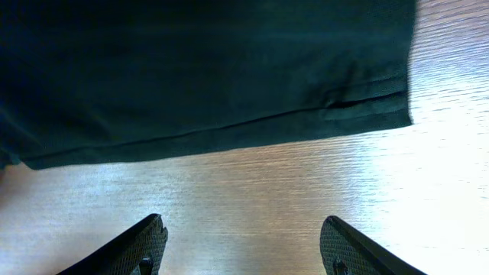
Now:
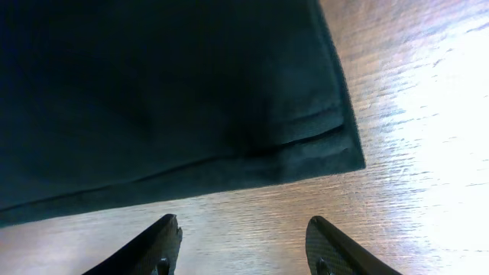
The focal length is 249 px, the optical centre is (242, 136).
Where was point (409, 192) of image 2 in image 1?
[390, 201]
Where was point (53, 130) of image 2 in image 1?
[144, 124]
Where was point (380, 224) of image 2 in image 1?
[367, 223]
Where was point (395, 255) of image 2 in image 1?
hidden
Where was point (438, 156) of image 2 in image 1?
[410, 179]
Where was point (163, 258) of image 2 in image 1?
on the gripper
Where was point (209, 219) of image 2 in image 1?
[243, 208]
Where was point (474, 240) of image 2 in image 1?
[425, 239]
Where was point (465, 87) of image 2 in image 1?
[429, 139]
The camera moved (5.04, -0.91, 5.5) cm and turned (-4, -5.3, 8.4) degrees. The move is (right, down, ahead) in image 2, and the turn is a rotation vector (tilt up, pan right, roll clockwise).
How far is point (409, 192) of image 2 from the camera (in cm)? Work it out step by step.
In image 1: (390, 201)
Lens distortion: small
With the camera's turn undone = (390, 201) rotated by (4, 5.3, -8.4) degrees = (428, 161)
Disparity in y = 161 − 192 = -31 px
Pixels from centre = 161 − 136 = 25 px
Depth = (focal length × move down − pixels from centre × move ahead) ÷ disparity = (249 × (-0.91) − 25 × 5.5) ÷ (-31) = (-226.59 − 137.5) ÷ (-31) = -364.09 ÷ (-31) = 11.7 cm
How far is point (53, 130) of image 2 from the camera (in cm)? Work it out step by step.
In image 1: (144, 124)
Lens distortion: small
With the camera's turn undone = (144, 124) rotated by (4, 5.3, -8.4) degrees = (167, 120)
Disparity in x = 167 − 53 = 114 px
Pixels from centre = 167 − 242 = -75 px
Depth = (focal length × move right − pixels from centre × move ahead) ÷ disparity = (249 × 5.04 − (-75) × 5.5) ÷ 114 = (1254.96 − (-412.5)) ÷ 114 = 1667.46 ÷ 114 = 14.6 cm
